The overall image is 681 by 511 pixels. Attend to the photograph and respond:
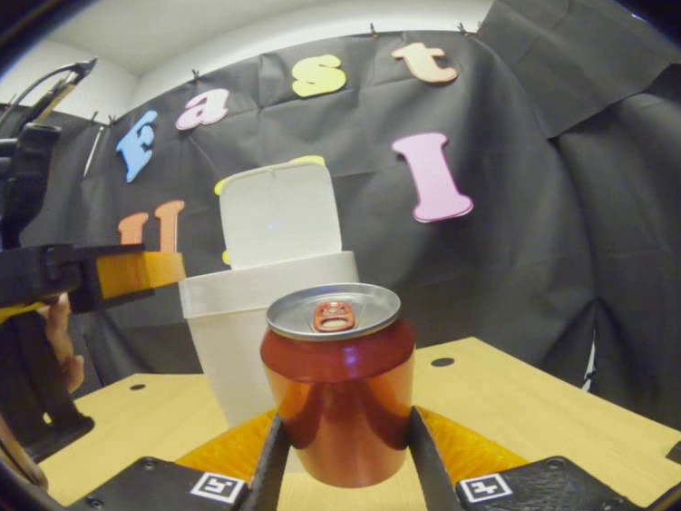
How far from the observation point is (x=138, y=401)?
1.732 ft

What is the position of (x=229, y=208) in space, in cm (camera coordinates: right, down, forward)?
(-18.3, -9.1, 45.2)

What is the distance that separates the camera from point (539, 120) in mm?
689

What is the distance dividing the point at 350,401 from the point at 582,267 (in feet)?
2.994

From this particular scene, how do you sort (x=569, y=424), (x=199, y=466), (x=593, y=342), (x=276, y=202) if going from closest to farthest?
(x=199, y=466) → (x=569, y=424) → (x=276, y=202) → (x=593, y=342)

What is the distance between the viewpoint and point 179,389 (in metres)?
0.623

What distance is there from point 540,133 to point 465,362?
2.694 feet

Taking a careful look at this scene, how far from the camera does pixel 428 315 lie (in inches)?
29.07

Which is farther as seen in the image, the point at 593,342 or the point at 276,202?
the point at 593,342

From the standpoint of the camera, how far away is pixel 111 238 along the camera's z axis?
86.5cm

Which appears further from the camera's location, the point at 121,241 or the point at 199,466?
the point at 121,241

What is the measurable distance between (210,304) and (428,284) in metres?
0.599

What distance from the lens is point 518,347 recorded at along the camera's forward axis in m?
0.692

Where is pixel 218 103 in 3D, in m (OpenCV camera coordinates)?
(-0.461, -0.656, 0.885)

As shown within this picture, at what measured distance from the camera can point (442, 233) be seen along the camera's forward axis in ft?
2.409

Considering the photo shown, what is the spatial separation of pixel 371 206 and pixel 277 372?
71.1 centimetres

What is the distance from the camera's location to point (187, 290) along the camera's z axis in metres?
0.260

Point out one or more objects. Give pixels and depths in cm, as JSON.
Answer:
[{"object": "desk", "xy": [542, 410], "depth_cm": 28.0}, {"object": "white bin", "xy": [228, 352], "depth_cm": 26.2}]
